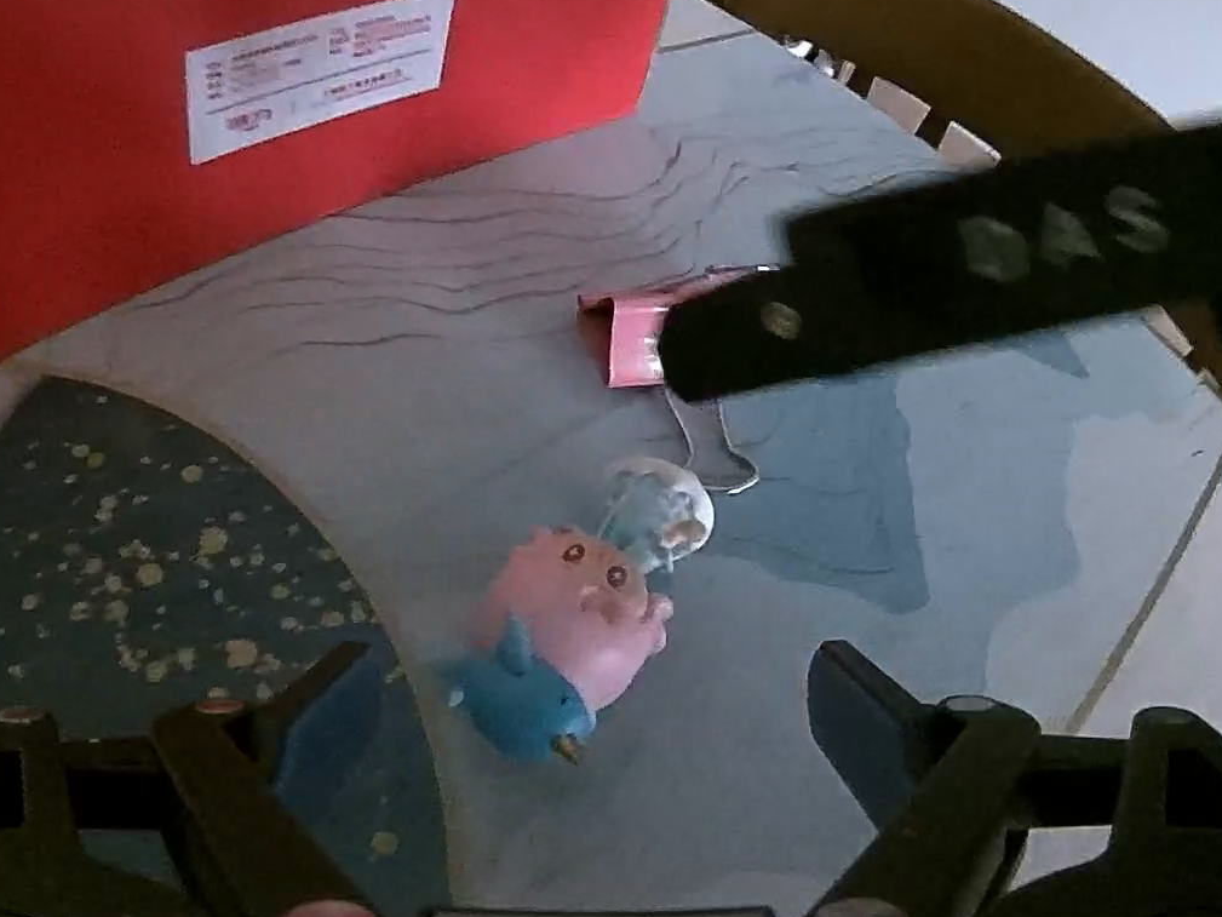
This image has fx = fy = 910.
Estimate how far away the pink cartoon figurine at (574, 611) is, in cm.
17.6
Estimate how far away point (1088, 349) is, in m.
0.305
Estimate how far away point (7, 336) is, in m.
0.208
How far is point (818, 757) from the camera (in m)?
0.187
